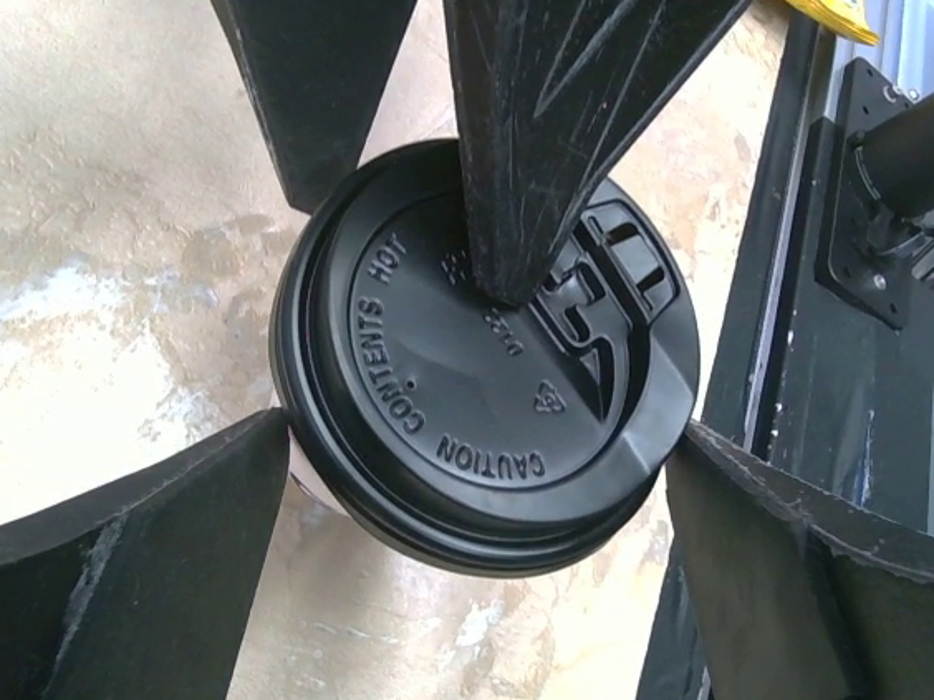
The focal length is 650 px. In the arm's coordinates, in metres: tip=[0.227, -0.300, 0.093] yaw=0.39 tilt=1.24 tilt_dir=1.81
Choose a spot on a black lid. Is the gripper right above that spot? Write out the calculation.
Black lid: pixel (492, 439)
Going straight down, the gripper lands at: (473, 434)
Error right in the image ≈ -0.010 m, ignoring height (the point only appears right of the landing spot because of the viewpoint)
Error up in the image ≈ -0.008 m
Image right, in the arm's axes = (cos(yaw), sin(yaw)) = (cos(0.39), sin(0.39)) = (0.925, 0.380)
Image up, in the arm's axes = (-sin(yaw), cos(yaw)) = (-0.380, 0.925)
Move = error right * image right + error up * image up = -0.010 * (0.925, 0.380) + (-0.008) * (-0.380, 0.925) = (-0.006, -0.011) m
Target = tip + move = (0.227, -0.300) + (-0.006, -0.011) = (0.221, -0.311) m
Distance to move = sqrt((-0.006)^2 + (-0.011)^2) = 0.013 m
Lined up (within 0.02 m)? 0.013 < 0.02, so yes
